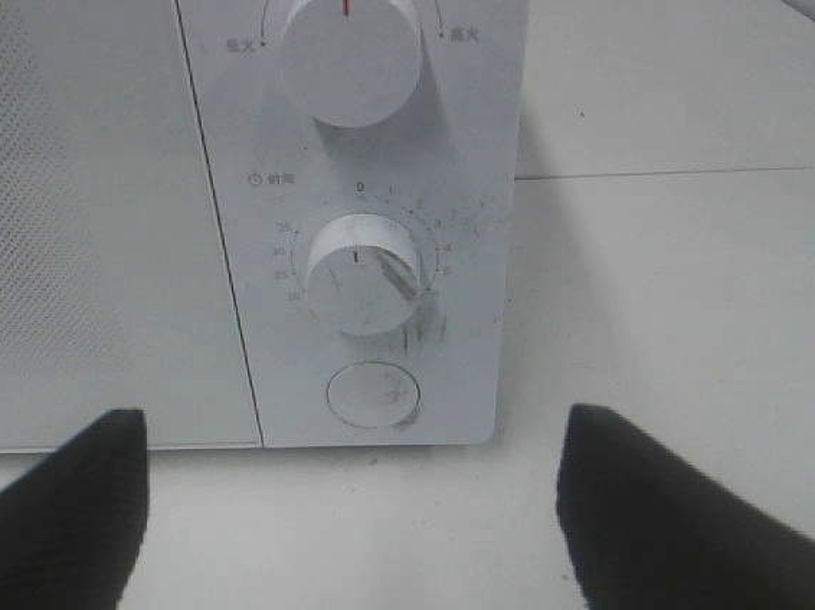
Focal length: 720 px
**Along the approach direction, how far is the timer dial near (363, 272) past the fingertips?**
Something like 105 mm.

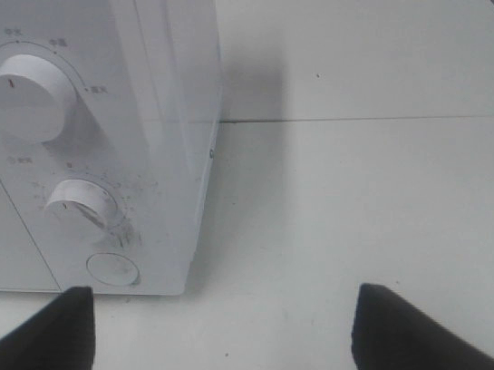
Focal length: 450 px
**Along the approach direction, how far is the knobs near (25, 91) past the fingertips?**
Something like 106 mm.

